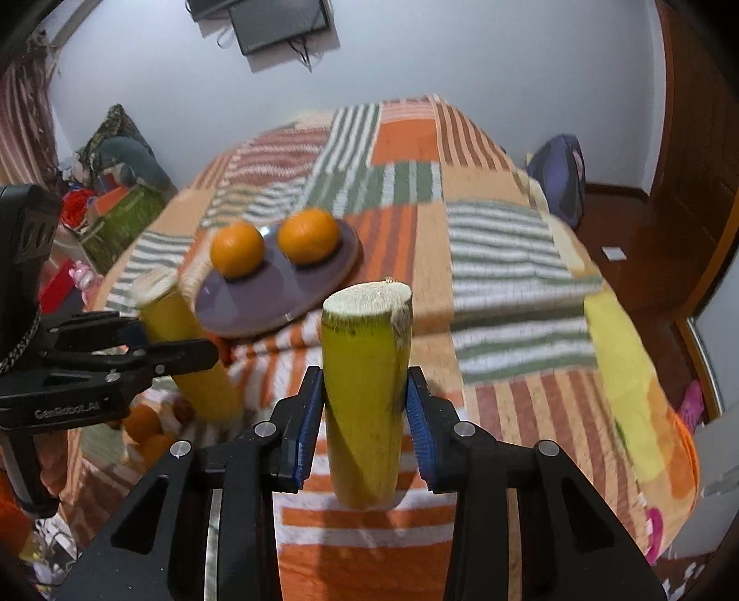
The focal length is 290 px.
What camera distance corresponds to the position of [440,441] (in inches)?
2.81

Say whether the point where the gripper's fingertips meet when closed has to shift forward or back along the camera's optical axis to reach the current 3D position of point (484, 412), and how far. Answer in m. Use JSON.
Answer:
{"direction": "forward", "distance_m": 0.027}

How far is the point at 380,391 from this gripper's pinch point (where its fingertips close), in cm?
3.5

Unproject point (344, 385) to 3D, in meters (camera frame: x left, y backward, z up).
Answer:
(0.006, -0.096, -0.027)

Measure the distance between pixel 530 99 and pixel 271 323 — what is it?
1516 mm

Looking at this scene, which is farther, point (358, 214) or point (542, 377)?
point (358, 214)

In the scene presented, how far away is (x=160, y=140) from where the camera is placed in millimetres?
1100

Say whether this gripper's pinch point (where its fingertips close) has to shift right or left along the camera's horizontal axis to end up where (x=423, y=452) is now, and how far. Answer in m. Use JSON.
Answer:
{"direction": "right", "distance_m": 0.017}

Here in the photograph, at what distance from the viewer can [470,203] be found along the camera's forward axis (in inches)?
12.32

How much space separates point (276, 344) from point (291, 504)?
0.412 feet

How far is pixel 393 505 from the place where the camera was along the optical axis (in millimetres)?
137

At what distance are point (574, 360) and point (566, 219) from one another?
1239 millimetres

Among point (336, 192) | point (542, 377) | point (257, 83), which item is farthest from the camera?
point (257, 83)

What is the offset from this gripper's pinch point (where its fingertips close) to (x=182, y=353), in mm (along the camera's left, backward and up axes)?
(98, -3, 11)

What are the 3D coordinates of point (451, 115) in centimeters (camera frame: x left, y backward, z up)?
(-19.4, -49.3, 41.2)

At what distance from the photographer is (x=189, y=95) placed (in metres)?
0.943

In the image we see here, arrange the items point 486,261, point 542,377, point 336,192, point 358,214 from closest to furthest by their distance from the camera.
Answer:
point 542,377, point 486,261, point 358,214, point 336,192

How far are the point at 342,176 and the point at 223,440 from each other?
406 mm

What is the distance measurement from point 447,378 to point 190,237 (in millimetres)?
473

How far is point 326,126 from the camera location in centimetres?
53.2

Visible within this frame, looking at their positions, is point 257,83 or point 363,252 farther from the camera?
point 257,83

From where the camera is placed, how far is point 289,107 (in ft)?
3.502

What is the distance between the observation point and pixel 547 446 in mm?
62

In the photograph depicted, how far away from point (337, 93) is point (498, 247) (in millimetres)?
1202

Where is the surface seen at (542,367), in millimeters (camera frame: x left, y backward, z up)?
(-127, -169, -43)

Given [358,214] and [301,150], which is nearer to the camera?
[358,214]

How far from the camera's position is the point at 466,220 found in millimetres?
291
